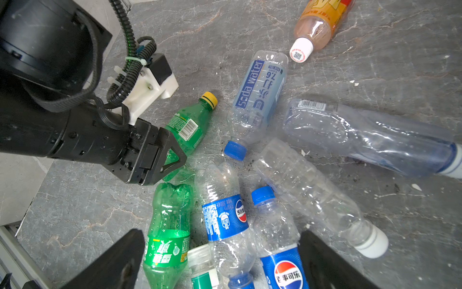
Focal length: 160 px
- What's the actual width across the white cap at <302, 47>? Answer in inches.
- 1.2 in
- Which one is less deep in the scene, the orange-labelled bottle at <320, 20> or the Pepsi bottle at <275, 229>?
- The Pepsi bottle
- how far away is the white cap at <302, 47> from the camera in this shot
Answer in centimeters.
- 24.6 cm
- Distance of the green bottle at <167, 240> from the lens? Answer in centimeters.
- 21.4 cm
